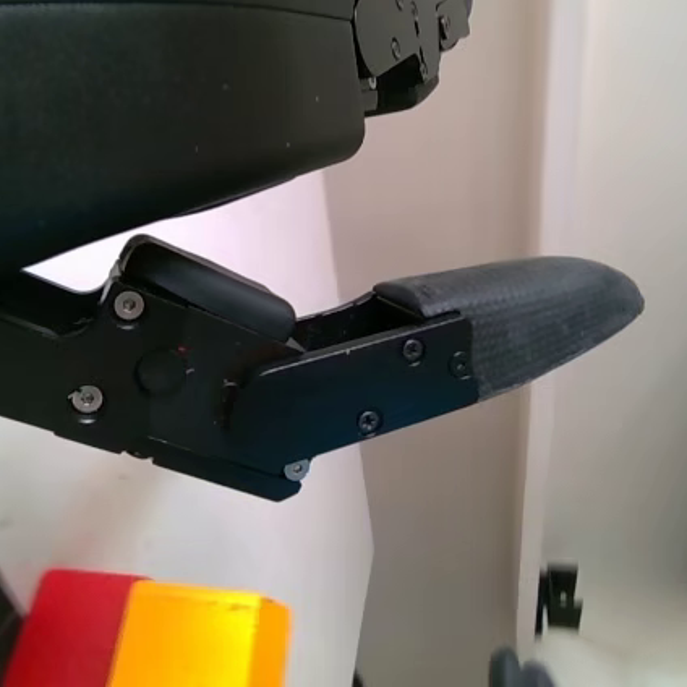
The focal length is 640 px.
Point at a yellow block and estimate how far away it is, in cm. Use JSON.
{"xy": [187, 637], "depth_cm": 22.1}
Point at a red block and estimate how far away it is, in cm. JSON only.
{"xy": [72, 629], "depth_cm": 23.6}
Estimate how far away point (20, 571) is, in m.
0.240
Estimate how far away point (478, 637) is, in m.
1.480
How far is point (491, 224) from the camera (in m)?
0.937
